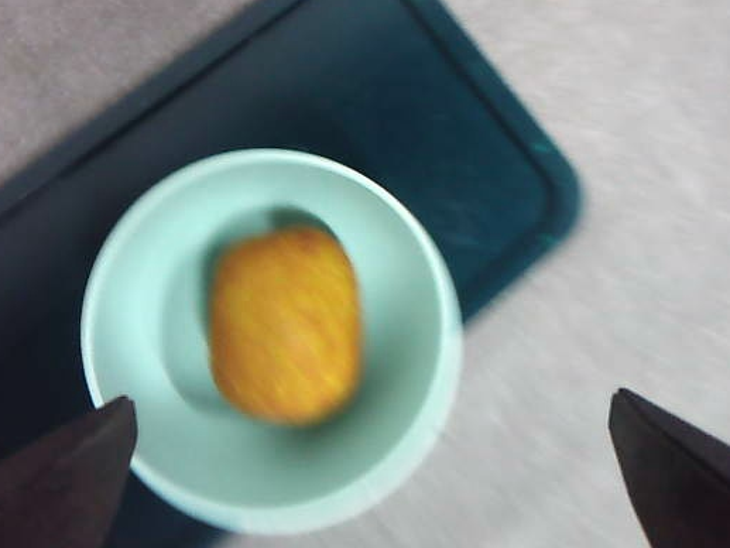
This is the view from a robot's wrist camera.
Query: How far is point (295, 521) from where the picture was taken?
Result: 21.6 centimetres
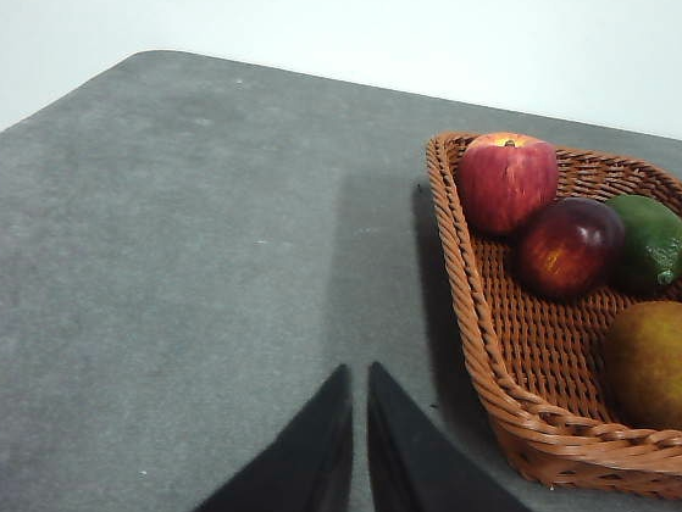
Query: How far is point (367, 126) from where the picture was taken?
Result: 58.3 centimetres
